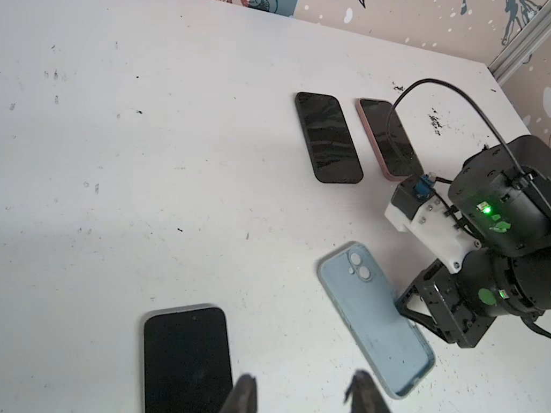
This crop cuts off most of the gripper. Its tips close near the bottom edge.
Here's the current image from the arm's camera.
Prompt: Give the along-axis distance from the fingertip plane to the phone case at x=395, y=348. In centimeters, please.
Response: About 21.4cm

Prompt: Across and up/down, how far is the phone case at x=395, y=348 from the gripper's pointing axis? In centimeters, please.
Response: Right by 10.5cm, down by 23.8cm

